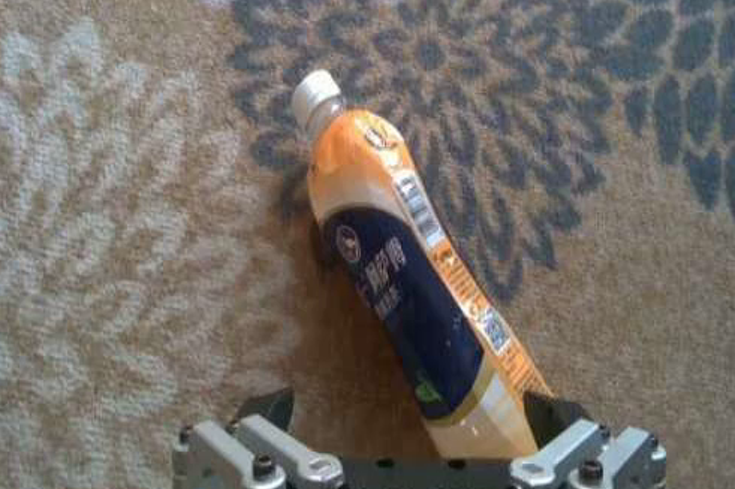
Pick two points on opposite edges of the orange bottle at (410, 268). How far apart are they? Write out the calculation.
Real size: about 5.4 cm
Opposite edges: (361, 297), (450, 245)
Size in pixels = sqrt((450 - 361)^2 + (297 - 245)^2) = 103 px
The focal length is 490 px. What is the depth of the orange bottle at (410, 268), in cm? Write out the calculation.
Distance from the camera = focal length * real size / size in pixels = 490 * 5.4 / 103 = 25.7 cm
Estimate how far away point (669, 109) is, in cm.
37.6
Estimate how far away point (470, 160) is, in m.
0.339
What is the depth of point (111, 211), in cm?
29.4
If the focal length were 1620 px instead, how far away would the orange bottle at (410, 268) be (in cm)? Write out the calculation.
Distance from the camera = focal length * real size / size in pixels = 1620 * 5.4 / 103 = 84.9 cm
